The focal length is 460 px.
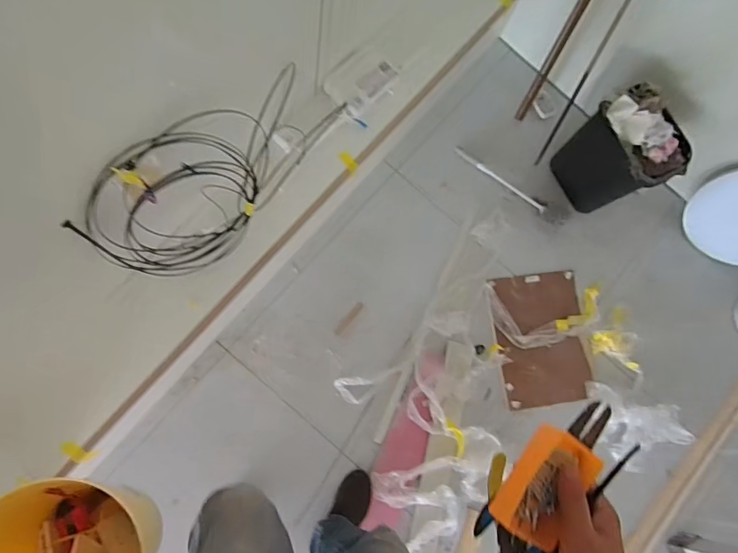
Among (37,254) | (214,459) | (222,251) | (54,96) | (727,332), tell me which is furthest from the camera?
(727,332)

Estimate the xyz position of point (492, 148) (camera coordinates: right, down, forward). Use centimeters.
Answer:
(40.7, -41.7, 159.1)

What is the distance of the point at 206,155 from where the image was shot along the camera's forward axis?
2.914 feet

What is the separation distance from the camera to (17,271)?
0.709m

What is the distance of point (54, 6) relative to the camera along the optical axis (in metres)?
0.616

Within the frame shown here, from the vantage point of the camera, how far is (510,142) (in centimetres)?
155.9

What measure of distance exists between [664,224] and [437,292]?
70.9 cm

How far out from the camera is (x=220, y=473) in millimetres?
1240

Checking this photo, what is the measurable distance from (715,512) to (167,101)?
1.694 metres

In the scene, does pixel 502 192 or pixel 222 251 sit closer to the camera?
pixel 222 251

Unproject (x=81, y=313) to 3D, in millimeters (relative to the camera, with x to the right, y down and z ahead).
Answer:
(-564, 75, 863)

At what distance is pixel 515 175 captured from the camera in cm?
158.6

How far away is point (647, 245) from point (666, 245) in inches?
2.12

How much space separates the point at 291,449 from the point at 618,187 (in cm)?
114.4

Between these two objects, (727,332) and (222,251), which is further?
(727,332)

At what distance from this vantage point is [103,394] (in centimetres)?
98.1

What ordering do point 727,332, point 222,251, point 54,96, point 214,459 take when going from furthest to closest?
point 727,332
point 214,459
point 222,251
point 54,96

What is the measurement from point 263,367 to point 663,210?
50.11 inches

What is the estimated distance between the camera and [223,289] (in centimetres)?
121.4

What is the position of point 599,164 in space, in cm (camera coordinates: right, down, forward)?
(61.2, -29.1, 128.4)

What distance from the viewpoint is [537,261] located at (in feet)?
4.720

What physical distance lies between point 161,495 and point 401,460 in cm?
67.8

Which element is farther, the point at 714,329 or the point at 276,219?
the point at 714,329
